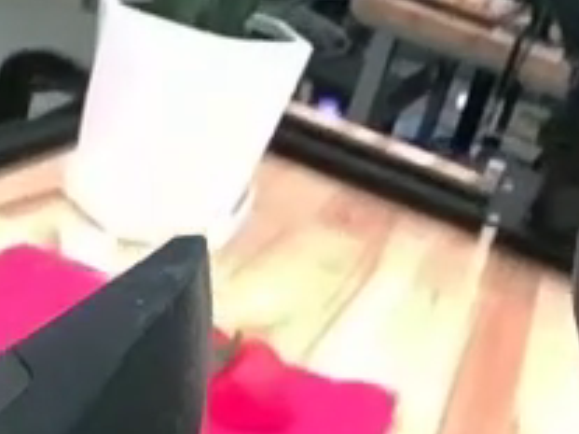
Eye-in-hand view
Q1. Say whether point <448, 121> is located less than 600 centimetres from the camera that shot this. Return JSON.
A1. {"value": true}

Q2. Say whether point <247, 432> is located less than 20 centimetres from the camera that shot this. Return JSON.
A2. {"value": false}

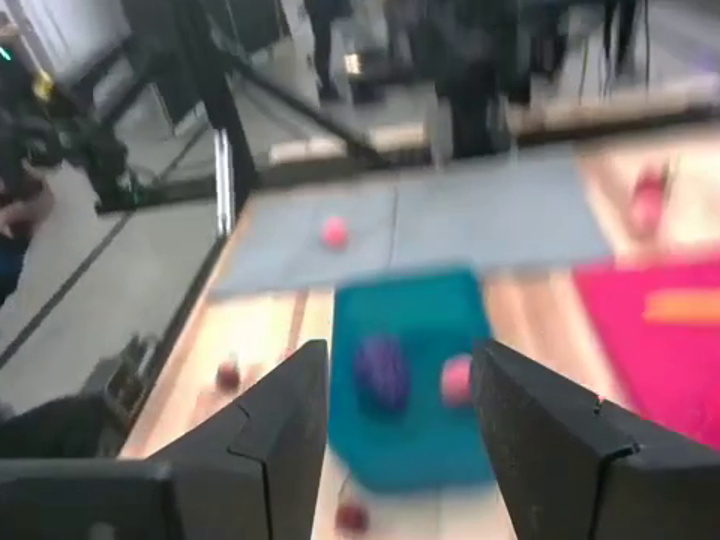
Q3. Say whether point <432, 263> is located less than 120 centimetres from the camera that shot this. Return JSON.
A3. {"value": true}

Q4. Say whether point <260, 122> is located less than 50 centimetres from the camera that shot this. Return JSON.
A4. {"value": false}

